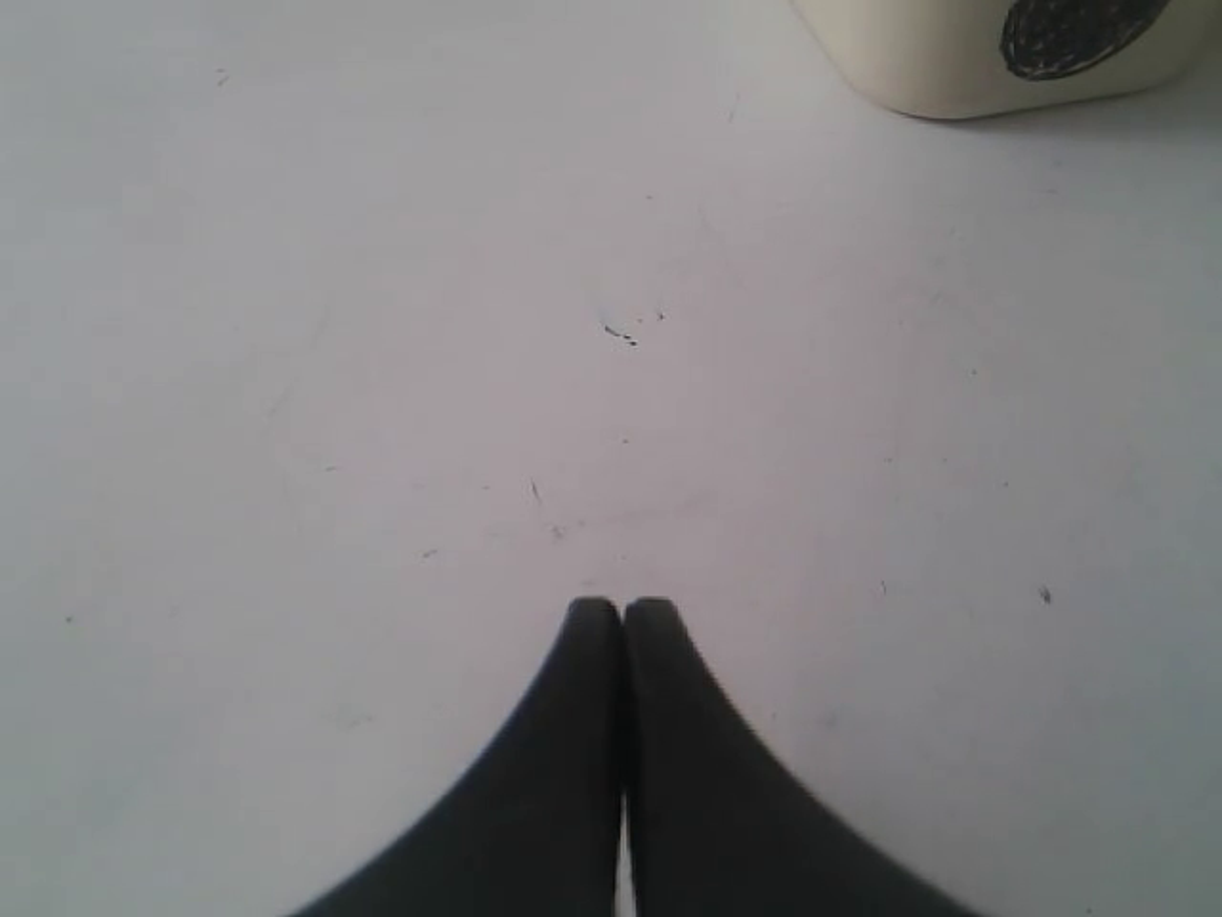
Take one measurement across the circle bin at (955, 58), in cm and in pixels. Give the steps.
True size ≈ 14.6 cm
Edges: (831, 60), (1190, 60)
Apparent size = 1190 − 831 = 359 px
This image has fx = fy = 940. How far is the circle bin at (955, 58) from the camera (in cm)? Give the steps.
Depth = focal length × true size ÷ apparent size = 940 × 14.6 ÷ 359 = 38.2 cm
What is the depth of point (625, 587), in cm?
24.6
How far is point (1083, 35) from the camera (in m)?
0.367
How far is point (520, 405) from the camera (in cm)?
29.2
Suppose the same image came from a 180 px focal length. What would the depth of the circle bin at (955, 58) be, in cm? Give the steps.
Depth = focal length × true size ÷ apparent size = 180 × 14.6 ÷ 359 = 7.3 cm
